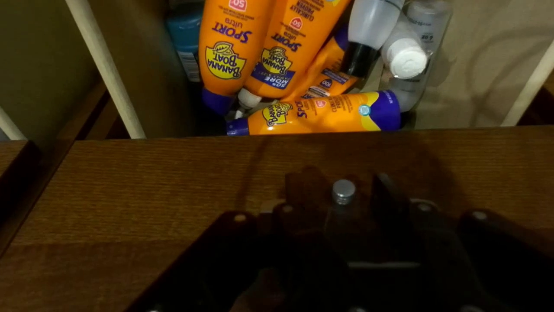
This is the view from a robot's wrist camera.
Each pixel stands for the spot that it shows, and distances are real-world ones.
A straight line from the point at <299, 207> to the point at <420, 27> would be 261 mm long.
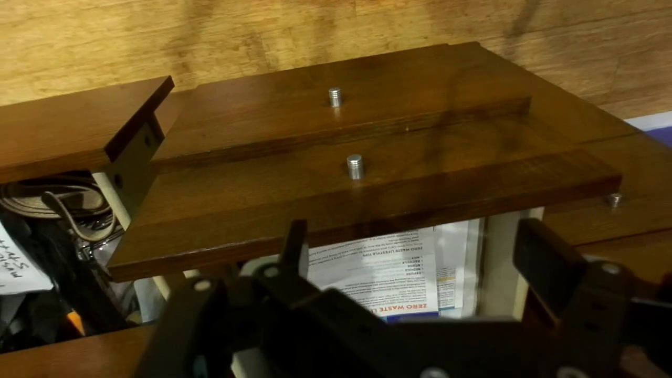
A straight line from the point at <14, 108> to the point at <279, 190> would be 412 mm long.
